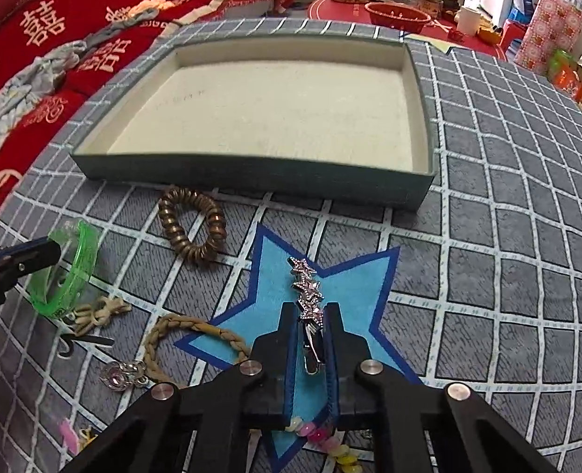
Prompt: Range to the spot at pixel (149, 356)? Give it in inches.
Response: 5.3in.

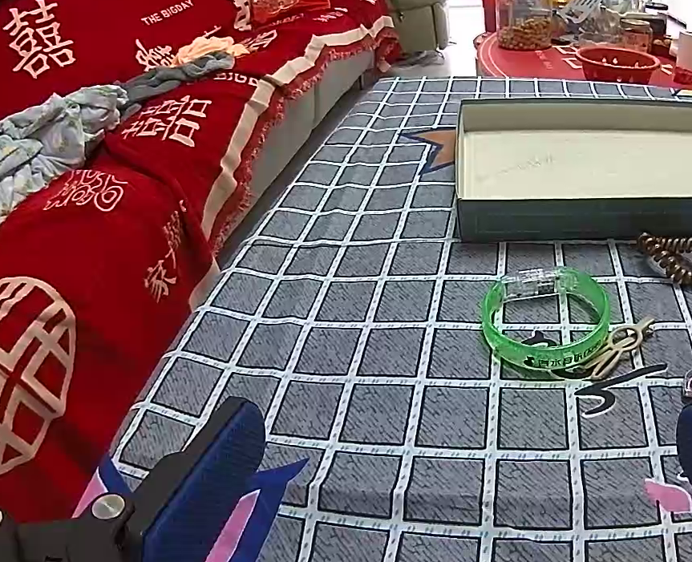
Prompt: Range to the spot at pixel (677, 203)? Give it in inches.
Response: 11.1in.

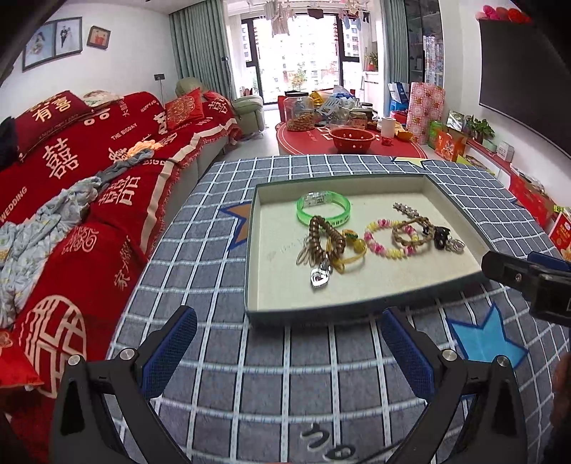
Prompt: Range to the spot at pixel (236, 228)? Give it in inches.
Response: 11.9in.

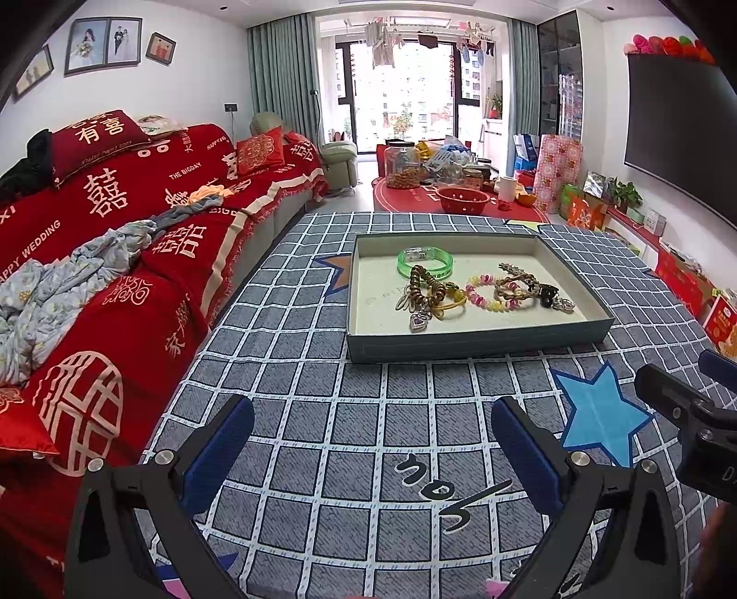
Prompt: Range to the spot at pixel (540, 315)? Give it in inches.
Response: 11.3in.

